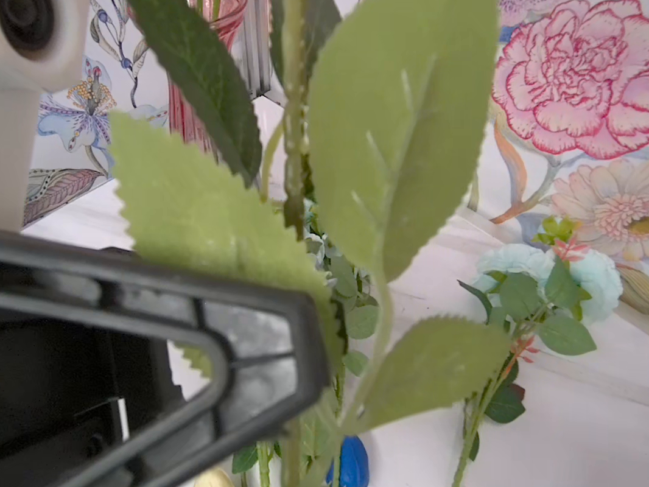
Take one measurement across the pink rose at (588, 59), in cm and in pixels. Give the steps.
True span ≈ 13.2 cm
Endpoints: (565, 2), (627, 152)
Span in pixels = √((627 − 565)² + (152 − 2)²) = 162 px
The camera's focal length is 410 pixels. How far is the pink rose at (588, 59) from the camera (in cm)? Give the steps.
Distance from the camera = focal length × true span ÷ span in pixels = 410 × 13.2 ÷ 162 = 33.4 cm
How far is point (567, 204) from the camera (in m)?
0.423
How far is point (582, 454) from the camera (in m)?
0.337
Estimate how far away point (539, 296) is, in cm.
34.9
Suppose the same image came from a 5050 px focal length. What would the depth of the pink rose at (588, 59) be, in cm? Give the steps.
Distance from the camera = focal length × true span ÷ span in pixels = 5050 × 13.2 ÷ 162 = 411.5 cm
